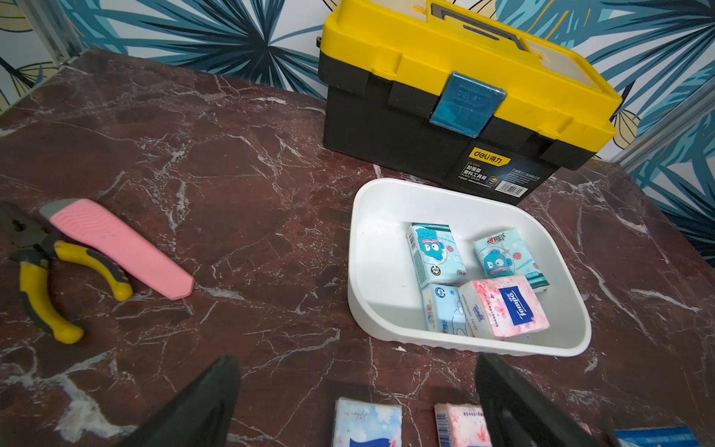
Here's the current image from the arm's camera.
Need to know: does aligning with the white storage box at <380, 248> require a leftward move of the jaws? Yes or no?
No
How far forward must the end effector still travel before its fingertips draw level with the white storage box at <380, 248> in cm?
Around 20.1 cm to go.
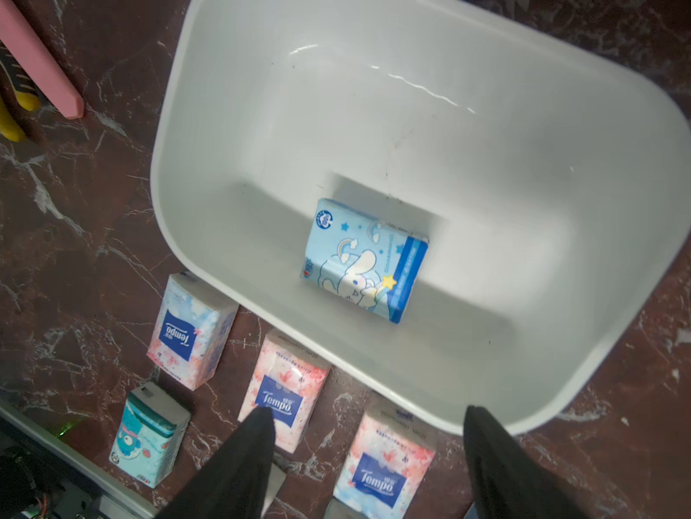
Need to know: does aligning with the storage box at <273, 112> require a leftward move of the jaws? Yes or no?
Yes
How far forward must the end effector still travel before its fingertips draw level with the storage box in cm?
Around 16.6 cm to go.
